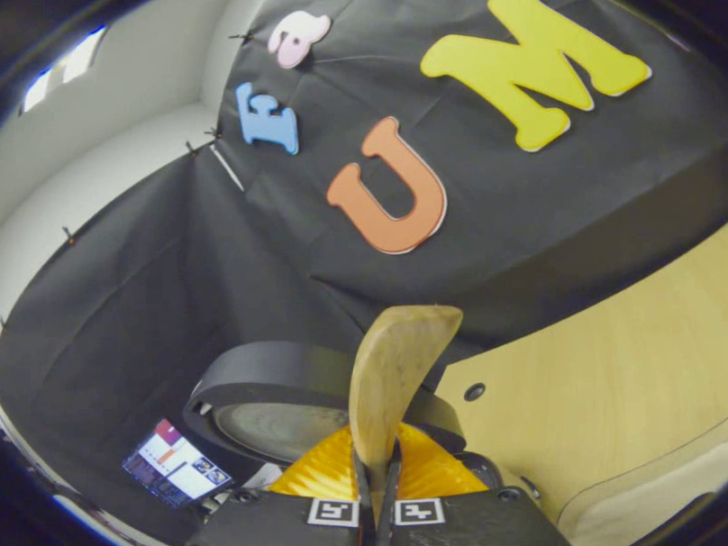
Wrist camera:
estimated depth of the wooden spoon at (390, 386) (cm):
8.9
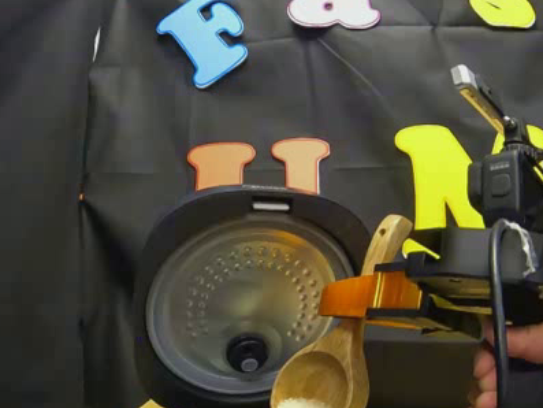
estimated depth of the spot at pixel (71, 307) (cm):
91.9
